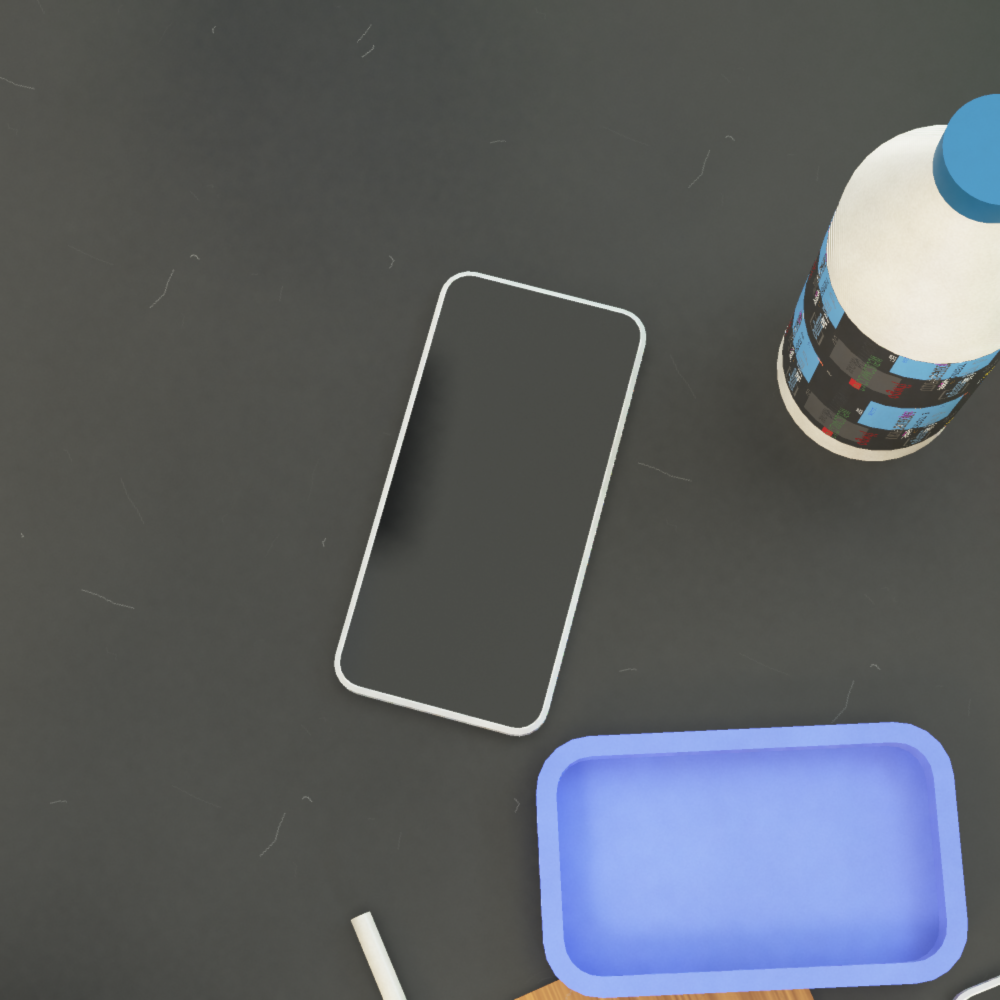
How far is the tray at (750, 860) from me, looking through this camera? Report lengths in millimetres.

649 millimetres

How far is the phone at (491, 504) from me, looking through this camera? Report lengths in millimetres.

674 millimetres

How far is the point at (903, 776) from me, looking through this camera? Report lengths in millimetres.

655 millimetres

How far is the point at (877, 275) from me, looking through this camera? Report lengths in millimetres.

545 millimetres

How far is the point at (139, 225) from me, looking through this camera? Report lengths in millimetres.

706 millimetres

